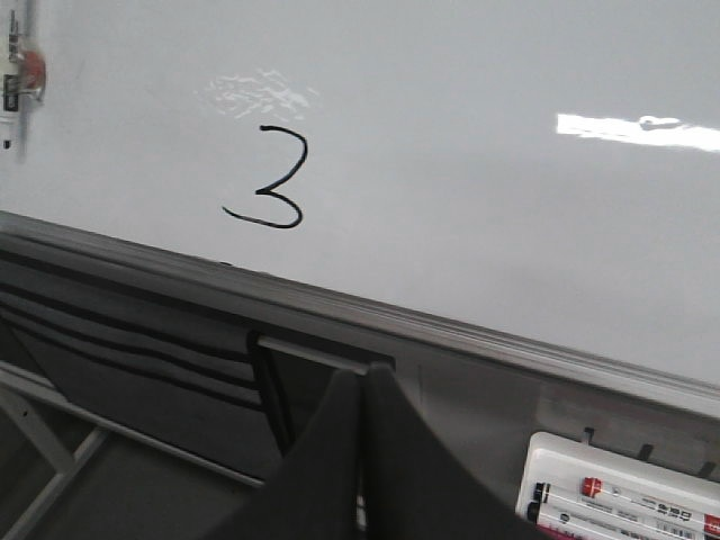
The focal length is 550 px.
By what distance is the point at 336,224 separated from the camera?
0.363 metres

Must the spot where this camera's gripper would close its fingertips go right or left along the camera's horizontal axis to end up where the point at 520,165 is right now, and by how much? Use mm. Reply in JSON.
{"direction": "right", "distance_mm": 87}

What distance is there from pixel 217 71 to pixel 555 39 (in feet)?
0.717

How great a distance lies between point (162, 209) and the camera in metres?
0.417

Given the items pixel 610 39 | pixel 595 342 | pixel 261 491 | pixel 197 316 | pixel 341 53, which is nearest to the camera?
pixel 261 491

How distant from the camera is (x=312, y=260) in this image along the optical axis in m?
0.375

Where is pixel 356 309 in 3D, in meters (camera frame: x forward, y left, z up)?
(0.366, 0.006, -0.034)

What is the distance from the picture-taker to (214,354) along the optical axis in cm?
53.2

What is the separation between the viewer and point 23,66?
0.428 m

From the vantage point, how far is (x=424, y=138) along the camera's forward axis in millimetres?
330

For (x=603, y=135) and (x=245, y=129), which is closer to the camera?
(x=603, y=135)

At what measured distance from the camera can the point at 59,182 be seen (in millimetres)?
452

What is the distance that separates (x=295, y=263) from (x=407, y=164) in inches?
4.17

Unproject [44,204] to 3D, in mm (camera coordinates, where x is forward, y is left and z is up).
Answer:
(463, 267, 45)

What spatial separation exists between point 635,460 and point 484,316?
0.605 ft

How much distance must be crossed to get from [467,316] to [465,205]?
0.069 m

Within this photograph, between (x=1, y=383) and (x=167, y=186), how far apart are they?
28.61 inches

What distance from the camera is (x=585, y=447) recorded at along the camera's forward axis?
42.0 cm

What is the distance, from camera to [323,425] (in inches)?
3.48

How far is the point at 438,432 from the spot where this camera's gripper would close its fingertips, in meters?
0.388

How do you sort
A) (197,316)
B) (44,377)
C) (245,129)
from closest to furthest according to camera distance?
(245,129), (197,316), (44,377)

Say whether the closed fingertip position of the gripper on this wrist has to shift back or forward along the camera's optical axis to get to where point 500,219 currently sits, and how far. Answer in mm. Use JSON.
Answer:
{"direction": "forward", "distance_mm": 205}

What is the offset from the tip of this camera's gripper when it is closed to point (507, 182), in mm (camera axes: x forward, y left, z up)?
(199, -81, 75)

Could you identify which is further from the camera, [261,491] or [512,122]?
[512,122]

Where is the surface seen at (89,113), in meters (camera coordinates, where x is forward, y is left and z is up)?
(0.428, 0.212, 0.112)

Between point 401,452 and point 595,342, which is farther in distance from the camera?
point 595,342

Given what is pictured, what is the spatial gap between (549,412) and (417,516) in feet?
1.250
